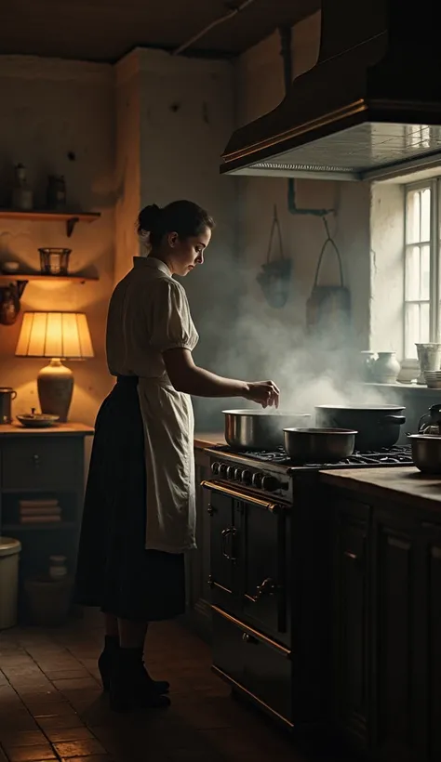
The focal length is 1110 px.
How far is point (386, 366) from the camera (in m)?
4.367
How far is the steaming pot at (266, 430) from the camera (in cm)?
374.0
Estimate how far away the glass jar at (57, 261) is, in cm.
550.0
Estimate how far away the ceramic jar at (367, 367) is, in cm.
442.2
